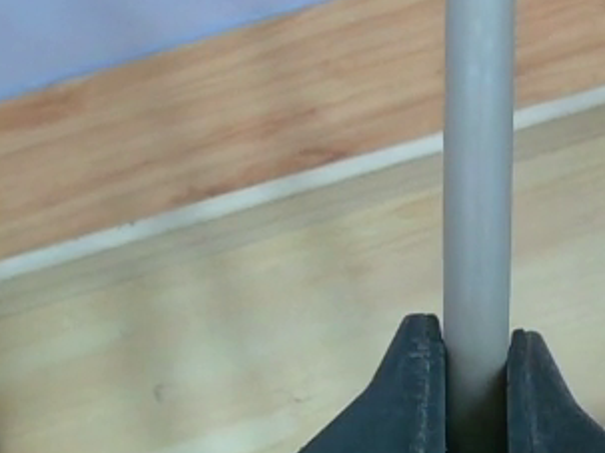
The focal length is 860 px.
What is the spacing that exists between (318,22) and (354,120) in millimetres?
95

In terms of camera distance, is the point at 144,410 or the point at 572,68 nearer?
the point at 144,410

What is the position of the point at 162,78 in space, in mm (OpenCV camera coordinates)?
(-102, -112, 694)

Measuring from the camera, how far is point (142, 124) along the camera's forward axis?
0.68 m

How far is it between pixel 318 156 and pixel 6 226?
223 mm

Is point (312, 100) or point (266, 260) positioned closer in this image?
point (266, 260)

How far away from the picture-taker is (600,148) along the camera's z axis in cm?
59.9

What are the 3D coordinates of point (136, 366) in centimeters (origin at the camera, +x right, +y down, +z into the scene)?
(-10.4, 9.1, 59.4)

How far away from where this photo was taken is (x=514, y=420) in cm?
9.9

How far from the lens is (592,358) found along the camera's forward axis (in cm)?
53.7

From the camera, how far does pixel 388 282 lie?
0.59 metres

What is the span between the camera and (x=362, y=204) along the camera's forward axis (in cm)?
60.4

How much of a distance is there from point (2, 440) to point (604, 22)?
1.689 ft

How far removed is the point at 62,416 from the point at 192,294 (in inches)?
4.30

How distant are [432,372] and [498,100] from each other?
0.04 m

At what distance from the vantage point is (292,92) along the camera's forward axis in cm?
67.0

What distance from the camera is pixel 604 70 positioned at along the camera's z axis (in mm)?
631

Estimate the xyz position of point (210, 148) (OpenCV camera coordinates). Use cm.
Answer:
(-6.4, -5.7, 66.2)

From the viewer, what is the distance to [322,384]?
56.5cm

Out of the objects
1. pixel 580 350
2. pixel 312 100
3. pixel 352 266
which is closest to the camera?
pixel 580 350

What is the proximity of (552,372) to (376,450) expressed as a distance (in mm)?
36

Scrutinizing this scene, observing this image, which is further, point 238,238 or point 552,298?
point 238,238

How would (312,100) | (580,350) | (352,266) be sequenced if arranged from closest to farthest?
(580,350)
(352,266)
(312,100)
